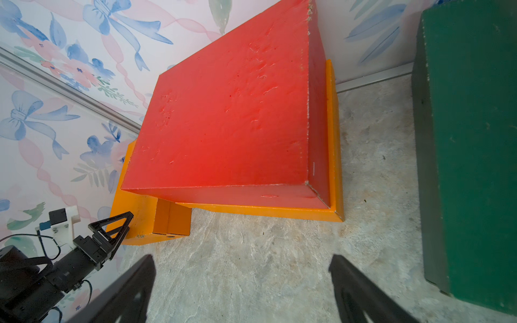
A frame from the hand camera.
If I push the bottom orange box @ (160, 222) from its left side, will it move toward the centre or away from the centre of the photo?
toward the centre
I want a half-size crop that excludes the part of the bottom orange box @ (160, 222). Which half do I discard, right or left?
left
